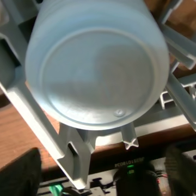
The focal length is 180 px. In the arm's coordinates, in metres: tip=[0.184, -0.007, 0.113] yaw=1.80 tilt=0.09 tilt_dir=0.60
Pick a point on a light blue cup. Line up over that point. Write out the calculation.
Light blue cup: pixel (98, 60)
Where the gripper would land: (96, 73)
Error right in the picture ≈ 0.000 m
Error up in the picture ≈ 0.057 m
Picture right, in the arm's axes = (cos(yaw), sin(yaw)) = (cos(1.80), sin(1.80)) = (-0.227, 0.974)
Picture up, in the arm's axes = (-sin(yaw), cos(yaw)) = (-0.974, -0.227)
Move = error right × picture right + error up × picture up = 0.000 × (-0.227, 0.974) + 0.057 × (-0.974, -0.227) = (-0.056, -0.013) m
Goal = tip + move = (0.184, -0.007) + (-0.056, -0.013) = (0.128, -0.020) m
Distance to move = √((-0.056)² + (-0.013)²) = 0.057 m
Lined up to begin with (within 0.02 m)? 0.057 ≥ 0.02, so no
